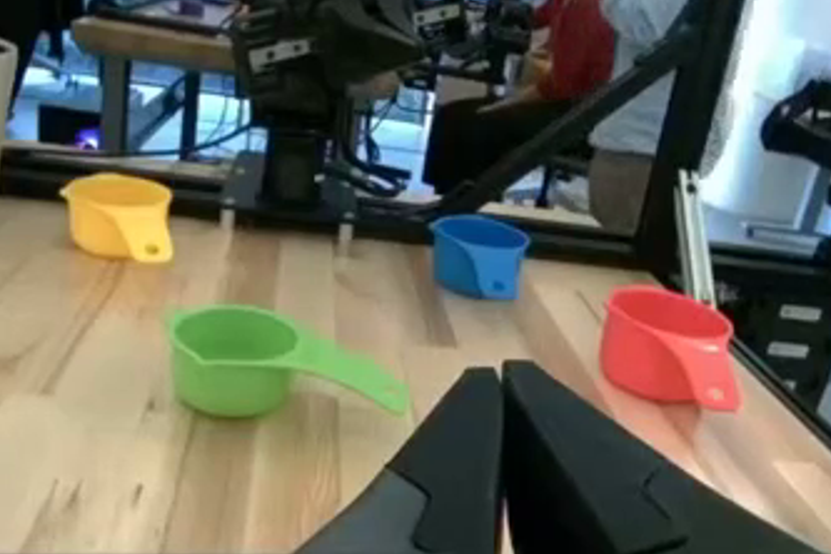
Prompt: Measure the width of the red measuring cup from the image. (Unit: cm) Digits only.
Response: 8.4

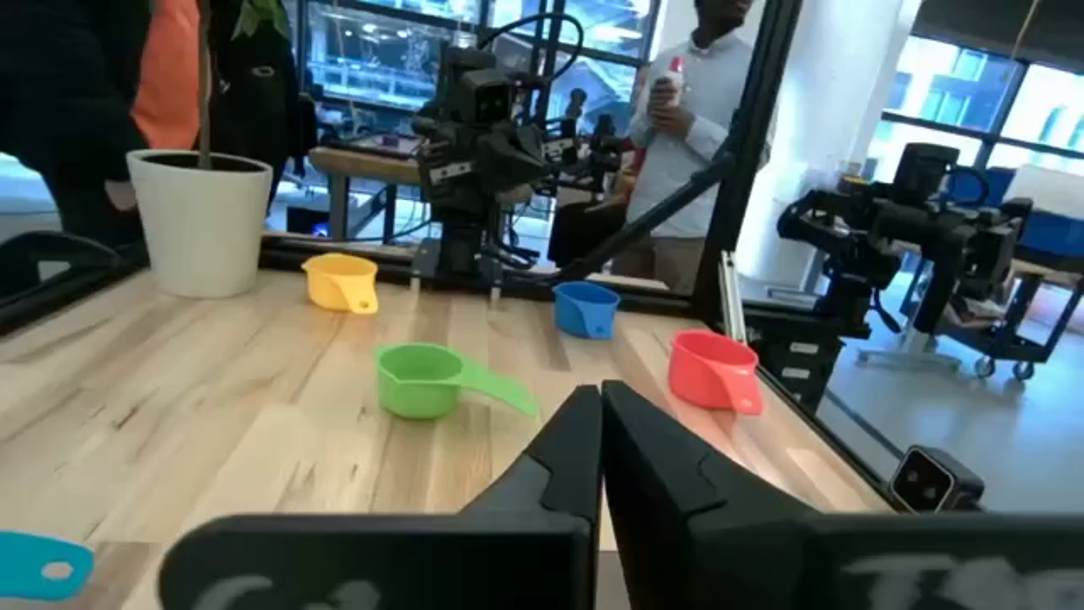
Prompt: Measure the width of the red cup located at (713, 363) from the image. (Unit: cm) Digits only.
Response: 8.4

